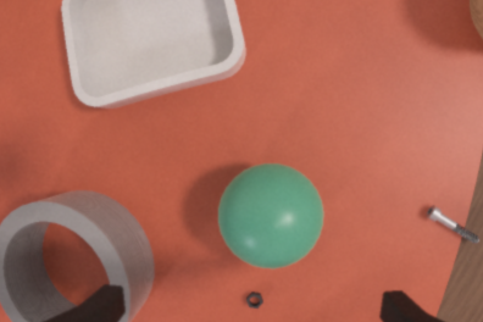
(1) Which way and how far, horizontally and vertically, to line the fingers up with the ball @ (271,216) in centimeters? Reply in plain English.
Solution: The sideways and vertical offset from the gripper's axis to the ball @ (271,216) is 0.8 centimeters to the right and 2.7 centimeters up.
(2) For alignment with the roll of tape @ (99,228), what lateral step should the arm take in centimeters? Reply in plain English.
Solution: Measured sideways from the fingers, the position of the roll of tape is 8.2 centimeters to the left.
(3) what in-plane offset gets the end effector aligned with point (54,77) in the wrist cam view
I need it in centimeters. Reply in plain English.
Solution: To line the gripper up with point (54,77), it should move 13.5 centimeters to the left and 10.7 centimeters up.
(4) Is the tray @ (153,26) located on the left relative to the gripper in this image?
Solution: yes
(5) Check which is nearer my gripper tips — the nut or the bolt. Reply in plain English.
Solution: Of the nut and the bolt, the one the claw is nearest to is the nut.
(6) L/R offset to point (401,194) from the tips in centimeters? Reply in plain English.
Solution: With respect to the gripper tips, the lateral displacement of point (401,194) is 9.3 centimeters to the right.
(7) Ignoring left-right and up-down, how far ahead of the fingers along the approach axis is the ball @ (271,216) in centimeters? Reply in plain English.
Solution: The gripper's remaining advance to be level with the ball @ (271,216) is 4.0 centimeters.
